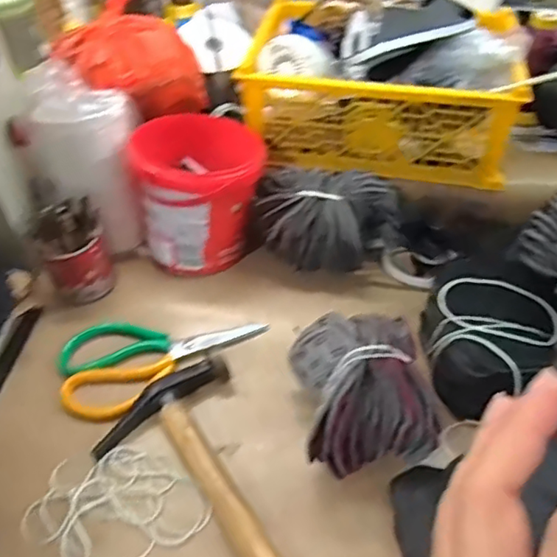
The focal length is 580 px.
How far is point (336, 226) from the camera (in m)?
0.566
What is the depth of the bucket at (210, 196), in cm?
62.2
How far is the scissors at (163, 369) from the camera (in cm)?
55.9
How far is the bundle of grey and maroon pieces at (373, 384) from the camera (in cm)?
46.5
